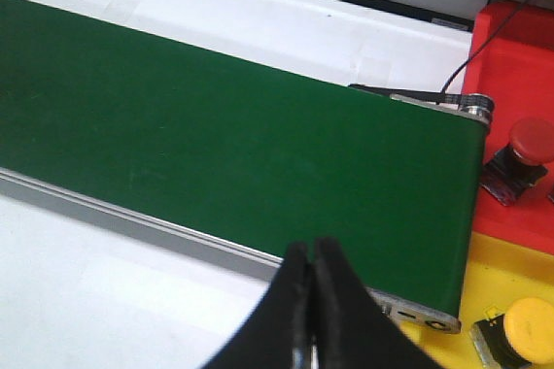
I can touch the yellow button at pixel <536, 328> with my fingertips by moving 12.9 centimetres to the right, 12.6 centimetres down and 13.0 centimetres forward.
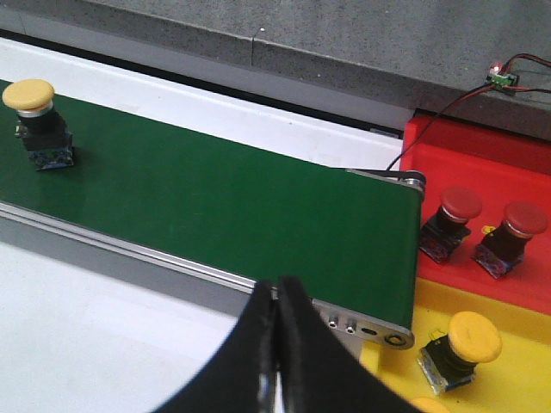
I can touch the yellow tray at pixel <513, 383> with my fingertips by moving 19.7 centimetres to the right, 20.1 centimetres down and 18.3 centimetres forward.
